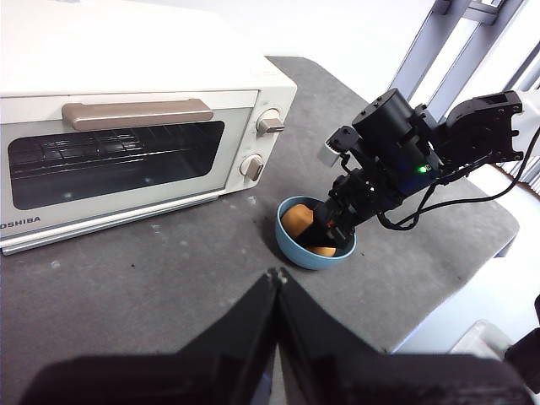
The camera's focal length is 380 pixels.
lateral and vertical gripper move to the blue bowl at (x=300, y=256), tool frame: Right: 1.3 inches and down: 6.9 inches.
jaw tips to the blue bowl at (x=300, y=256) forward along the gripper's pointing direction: 13.8 inches.
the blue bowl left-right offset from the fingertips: Right: 1.3 inches.
